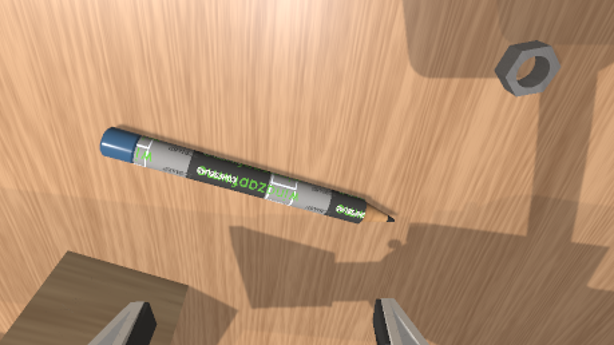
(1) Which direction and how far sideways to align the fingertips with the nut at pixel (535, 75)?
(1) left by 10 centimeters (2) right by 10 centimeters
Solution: 2
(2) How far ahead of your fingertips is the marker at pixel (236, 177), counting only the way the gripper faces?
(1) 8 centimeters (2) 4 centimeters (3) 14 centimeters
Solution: 2
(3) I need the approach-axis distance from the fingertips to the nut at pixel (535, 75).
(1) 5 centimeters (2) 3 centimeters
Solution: 1
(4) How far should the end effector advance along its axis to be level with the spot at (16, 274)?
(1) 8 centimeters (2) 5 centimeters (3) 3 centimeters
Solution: 2
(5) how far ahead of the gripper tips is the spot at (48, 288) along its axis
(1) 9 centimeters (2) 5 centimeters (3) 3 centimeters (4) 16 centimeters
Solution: 3
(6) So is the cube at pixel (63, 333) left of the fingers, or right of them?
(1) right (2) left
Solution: 2
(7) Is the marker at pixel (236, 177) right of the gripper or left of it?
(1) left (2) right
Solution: 1
